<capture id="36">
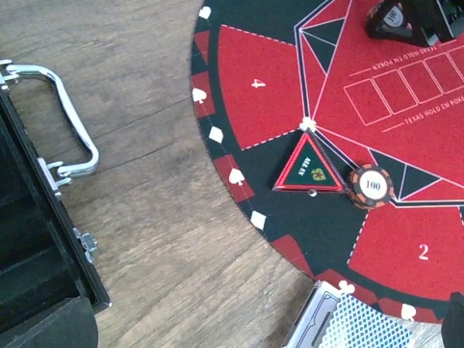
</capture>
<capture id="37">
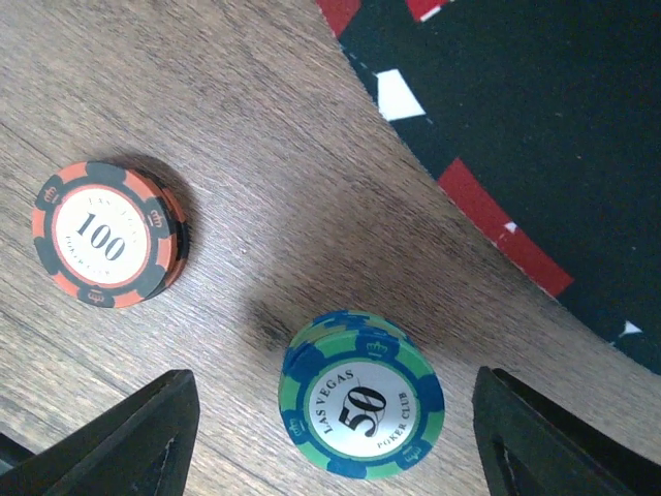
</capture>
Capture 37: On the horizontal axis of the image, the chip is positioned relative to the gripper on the left.
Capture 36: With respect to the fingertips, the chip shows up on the right side of the frame.
